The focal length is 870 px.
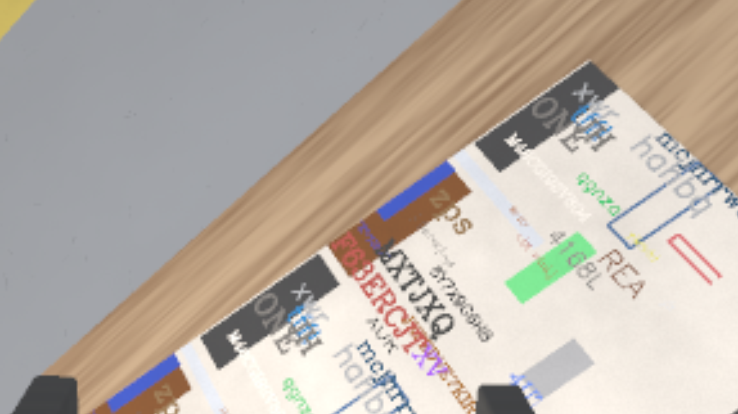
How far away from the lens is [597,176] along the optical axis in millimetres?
328

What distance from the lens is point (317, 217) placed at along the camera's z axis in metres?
0.35

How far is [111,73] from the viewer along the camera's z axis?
16.54 inches

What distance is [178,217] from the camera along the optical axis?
37.2cm

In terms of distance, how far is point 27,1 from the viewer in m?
1.64
